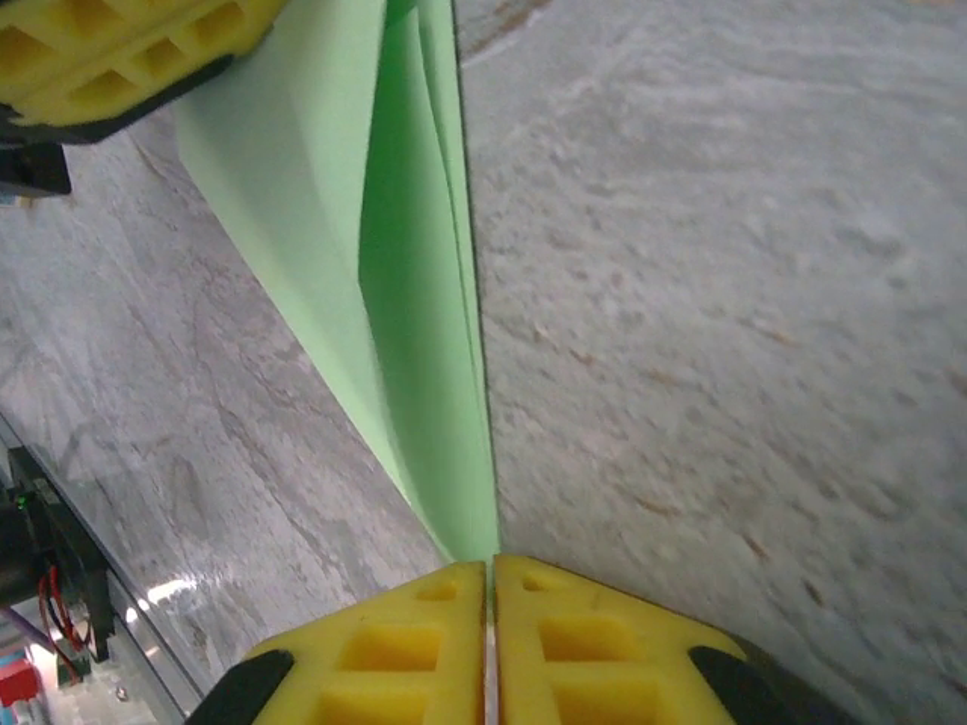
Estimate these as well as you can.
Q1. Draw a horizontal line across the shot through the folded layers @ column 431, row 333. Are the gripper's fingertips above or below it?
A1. Below

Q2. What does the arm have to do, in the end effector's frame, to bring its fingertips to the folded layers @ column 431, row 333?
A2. Left 1.0cm; up 3.5cm; forward 2.0cm

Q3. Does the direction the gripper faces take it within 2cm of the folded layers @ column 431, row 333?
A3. No

